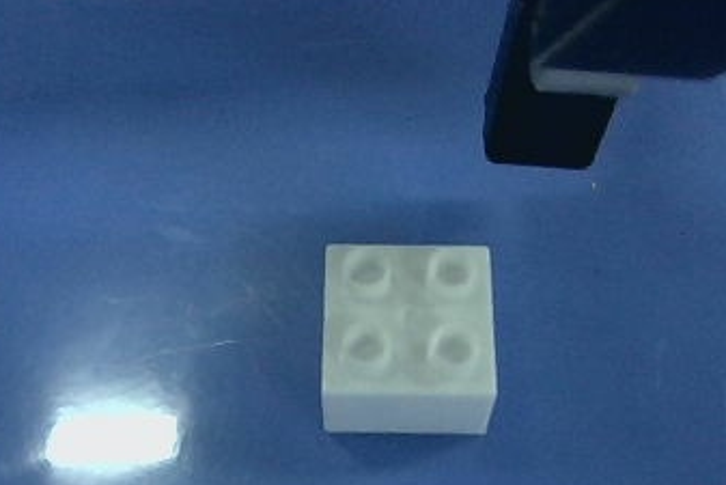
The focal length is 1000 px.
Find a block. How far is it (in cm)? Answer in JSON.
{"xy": [408, 309], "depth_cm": 18.7}
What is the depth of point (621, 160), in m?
0.226
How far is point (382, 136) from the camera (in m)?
0.231
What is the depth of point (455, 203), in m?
0.223
